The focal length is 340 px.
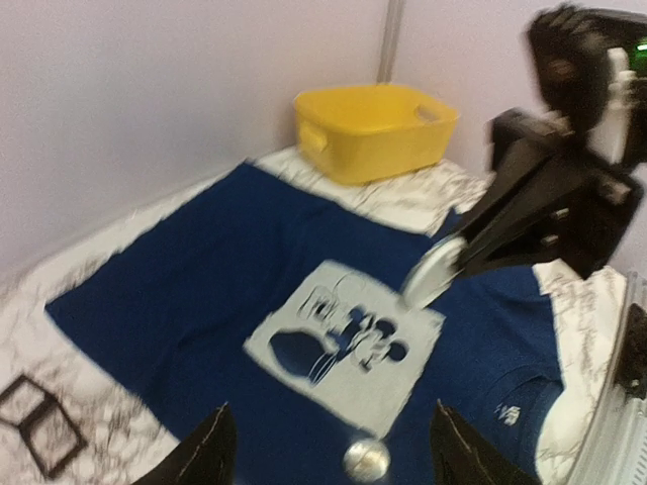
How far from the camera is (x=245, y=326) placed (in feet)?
1.252

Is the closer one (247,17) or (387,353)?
(387,353)

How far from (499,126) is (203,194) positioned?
1.612 ft

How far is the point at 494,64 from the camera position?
1.916ft

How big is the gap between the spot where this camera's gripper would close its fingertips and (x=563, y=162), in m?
0.156

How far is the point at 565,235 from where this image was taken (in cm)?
16.0

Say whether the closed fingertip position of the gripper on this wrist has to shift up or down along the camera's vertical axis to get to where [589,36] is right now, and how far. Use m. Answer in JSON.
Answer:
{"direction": "up", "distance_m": 0.135}

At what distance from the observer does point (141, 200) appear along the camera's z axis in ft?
1.735

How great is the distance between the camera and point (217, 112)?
545 millimetres

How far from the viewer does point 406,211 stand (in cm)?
57.0

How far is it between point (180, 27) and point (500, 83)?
2.012 ft

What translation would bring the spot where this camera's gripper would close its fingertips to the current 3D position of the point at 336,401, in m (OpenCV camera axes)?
(0.006, 0.104, 0.235)

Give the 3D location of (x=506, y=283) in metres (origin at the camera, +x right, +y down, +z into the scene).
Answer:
(0.263, 0.051, 0.459)

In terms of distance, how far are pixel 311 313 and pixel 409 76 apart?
651mm

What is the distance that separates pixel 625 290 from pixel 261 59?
0.804m

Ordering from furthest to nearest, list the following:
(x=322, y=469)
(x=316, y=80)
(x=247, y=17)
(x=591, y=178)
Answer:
(x=316, y=80) → (x=247, y=17) → (x=322, y=469) → (x=591, y=178)

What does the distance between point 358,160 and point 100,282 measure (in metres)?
0.446

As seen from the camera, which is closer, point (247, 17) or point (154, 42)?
point (154, 42)

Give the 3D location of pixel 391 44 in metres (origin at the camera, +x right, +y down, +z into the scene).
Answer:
(0.152, -0.501, 0.727)

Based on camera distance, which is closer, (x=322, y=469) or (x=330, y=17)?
(x=322, y=469)

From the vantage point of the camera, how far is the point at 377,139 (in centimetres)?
54.4

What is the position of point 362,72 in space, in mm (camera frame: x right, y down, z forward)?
(77, -419, 733)

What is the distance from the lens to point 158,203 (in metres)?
0.531

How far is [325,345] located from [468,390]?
17.3 centimetres

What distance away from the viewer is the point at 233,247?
1.542ft

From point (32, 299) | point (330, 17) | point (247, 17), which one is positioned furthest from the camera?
point (330, 17)

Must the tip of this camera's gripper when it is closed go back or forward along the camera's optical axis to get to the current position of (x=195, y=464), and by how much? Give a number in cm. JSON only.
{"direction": "back", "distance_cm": 2.9}
